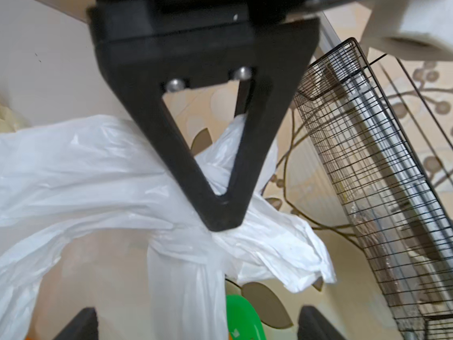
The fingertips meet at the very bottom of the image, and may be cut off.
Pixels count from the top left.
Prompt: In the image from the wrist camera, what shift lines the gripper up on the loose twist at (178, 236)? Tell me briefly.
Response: It needs 8 mm to the left and 4 mm up.

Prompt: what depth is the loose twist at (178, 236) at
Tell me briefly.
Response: It's roughly 129 mm from the lens.

